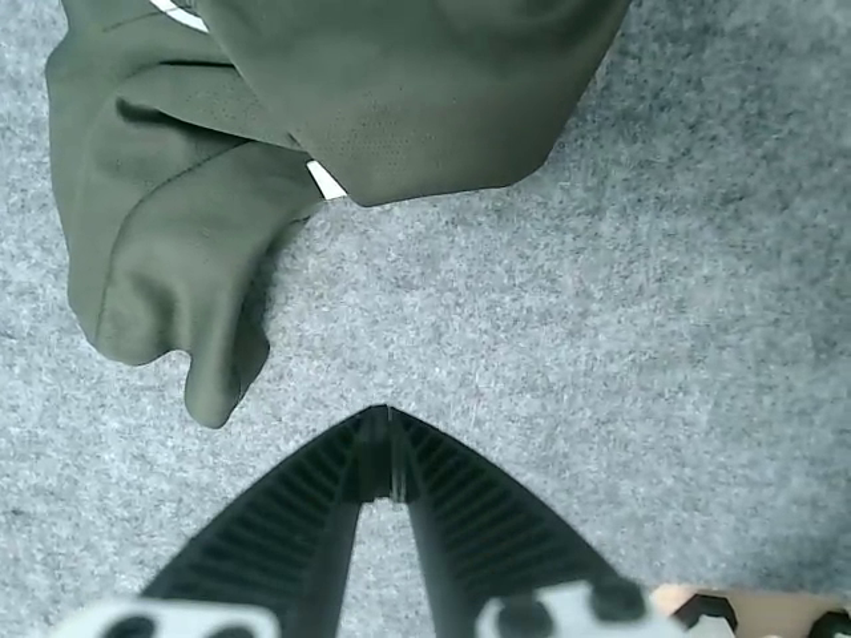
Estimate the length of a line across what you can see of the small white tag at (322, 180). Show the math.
Actual span ≈ 1.3 cm
Endpoints: (307, 164), (337, 197)
Span in the image = √((337 - 307)² + (197 - 164)²) = 45 px
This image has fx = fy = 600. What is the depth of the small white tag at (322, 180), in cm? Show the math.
Distance = focal length × actual span / span in the image = 600 × 1.3 / 45 = 17.3 cm
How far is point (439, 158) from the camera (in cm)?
17.5
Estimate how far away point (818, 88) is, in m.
0.184
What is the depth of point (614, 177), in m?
0.196
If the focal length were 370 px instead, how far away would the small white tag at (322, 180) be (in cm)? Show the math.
Distance = focal length × actual span / span in the image = 370 × 1.3 / 45 = 10.7 cm
